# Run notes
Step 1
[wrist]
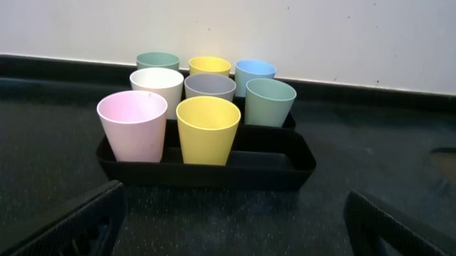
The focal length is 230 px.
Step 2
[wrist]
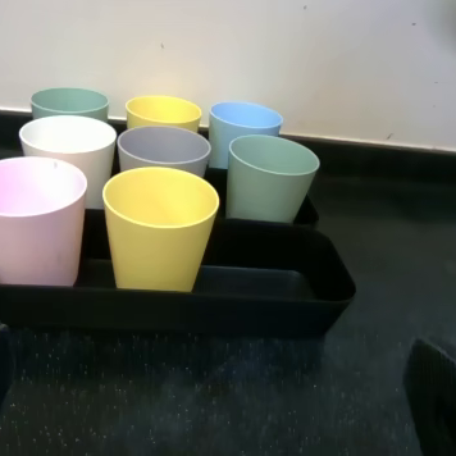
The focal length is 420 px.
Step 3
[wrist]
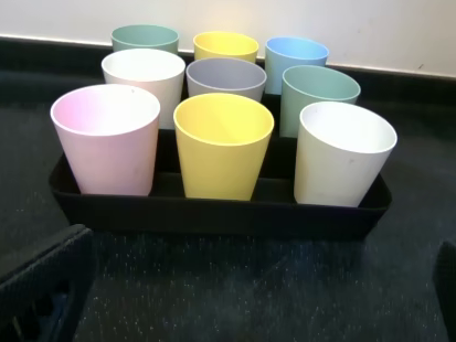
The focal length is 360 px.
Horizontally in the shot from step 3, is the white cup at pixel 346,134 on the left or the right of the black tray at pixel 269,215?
Right

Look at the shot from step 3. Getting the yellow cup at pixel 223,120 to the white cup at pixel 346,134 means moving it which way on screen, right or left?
Right

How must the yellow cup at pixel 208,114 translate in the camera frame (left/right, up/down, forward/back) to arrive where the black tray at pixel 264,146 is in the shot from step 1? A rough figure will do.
Right: 3 inches, then down: 2 inches, then forward: 2 inches

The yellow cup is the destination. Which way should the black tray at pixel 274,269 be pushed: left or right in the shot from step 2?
Left

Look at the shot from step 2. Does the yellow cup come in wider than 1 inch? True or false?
True

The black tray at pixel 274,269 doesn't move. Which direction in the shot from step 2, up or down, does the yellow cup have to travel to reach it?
Down

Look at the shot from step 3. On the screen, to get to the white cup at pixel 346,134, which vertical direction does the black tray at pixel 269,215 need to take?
Up

